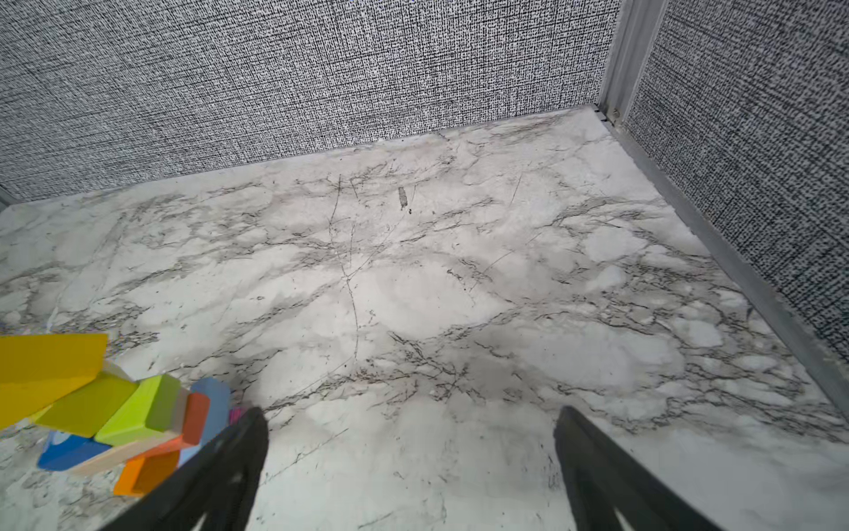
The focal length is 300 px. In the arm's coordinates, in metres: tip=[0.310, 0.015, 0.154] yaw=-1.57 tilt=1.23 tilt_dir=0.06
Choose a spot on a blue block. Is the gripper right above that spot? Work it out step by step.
Blue block: at (69, 448)
Going straight down, the gripper lands at: (445, 493)
Gap right in the image ≈ -0.204 m
Gap up in the image ≈ 0.014 m
Image right, in the arm's axes = (cos(yaw), sin(yaw)) = (cos(-1.57), sin(-1.57)) = (0.001, -1.000)
Image up, in the arm's axes = (-sin(yaw), cos(yaw)) = (1.000, 0.001)
Move = gap right · image right + gap up · image up = -0.204 · (0.001, -1.000) + 0.014 · (1.000, 0.001) = (0.014, 0.204) m
New position = tip + move = (0.310, 0.015) + (0.014, 0.204) = (0.324, 0.219) m
Distance to move = √(0.014² + 0.204²) = 0.204 m
Lined up (within 0.02 m)? 0.204 ≥ 0.02, so no
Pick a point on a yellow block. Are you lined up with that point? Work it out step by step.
Yellow block: at (81, 412)
Going straight down, the gripper lands at: (445, 493)
Gap right in the image ≈ -0.186 m
Gap up in the image ≈ 0.025 m
Image right, in the arm's axes = (cos(yaw), sin(yaw)) = (cos(-1.57), sin(-1.57)) = (0.001, -1.000)
Image up, in the arm's axes = (-sin(yaw), cos(yaw)) = (1.000, 0.001)
Move = gap right · image right + gap up · image up = -0.186 · (0.001, -1.000) + 0.025 · (1.000, 0.001) = (0.025, 0.186) m
New position = tip + move = (0.310, 0.015) + (0.025, 0.186) = (0.335, 0.201) m
Distance to move = √(0.025² + 0.186²) = 0.188 m
Lined up (within 0.02 m)? 0.188 ≥ 0.02, so no
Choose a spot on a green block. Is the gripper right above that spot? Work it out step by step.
Green block: at (143, 417)
Going straight down, the gripper lands at: (445, 493)
Gap right in the image ≈ -0.162 m
Gap up in the image ≈ 0.026 m
Image right, in the arm's axes = (cos(yaw), sin(yaw)) = (cos(-1.57), sin(-1.57)) = (0.001, -1.000)
Image up, in the arm's axes = (-sin(yaw), cos(yaw)) = (1.000, 0.001)
Move = gap right · image right + gap up · image up = -0.162 · (0.001, -1.000) + 0.026 · (1.000, 0.001) = (0.026, 0.162) m
New position = tip + move = (0.310, 0.015) + (0.026, 0.162) = (0.336, 0.177) m
Distance to move = √(0.026² + 0.162²) = 0.164 m
Lined up (within 0.02 m)? 0.164 ≥ 0.02, so no
